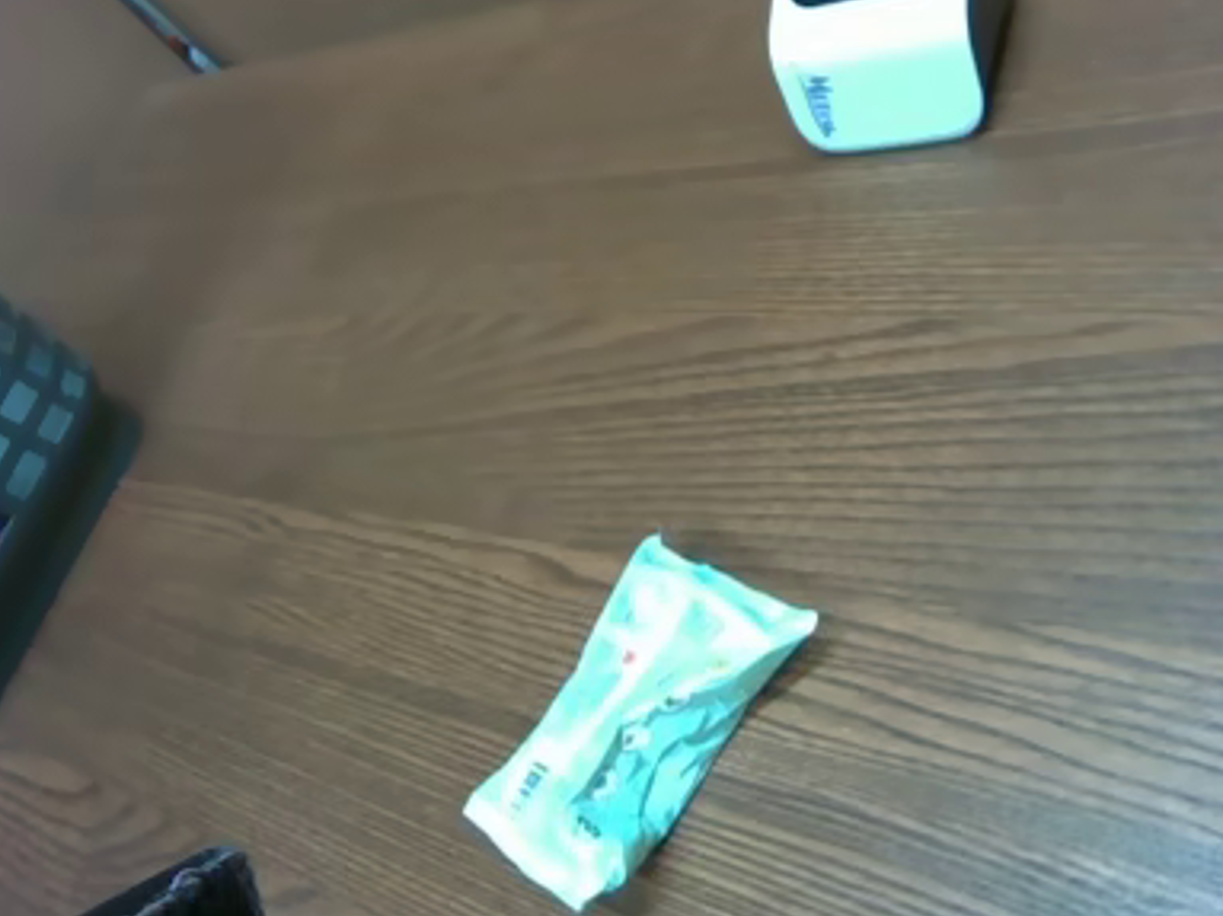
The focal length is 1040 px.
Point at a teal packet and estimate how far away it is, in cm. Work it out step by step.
Position in the image: (576, 809)
Endpoints: (527, 876), (732, 579)
Apparent span = √((732 - 527)² + (876 - 579)²) = 361 px
Real span ≈ 12.5 cm
Distance from the camera = focal length × real span / apparent span = 1040 × 12.5 / 361 = 36.0 cm
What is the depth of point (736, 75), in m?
0.54
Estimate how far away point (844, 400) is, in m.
0.41
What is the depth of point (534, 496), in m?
0.47
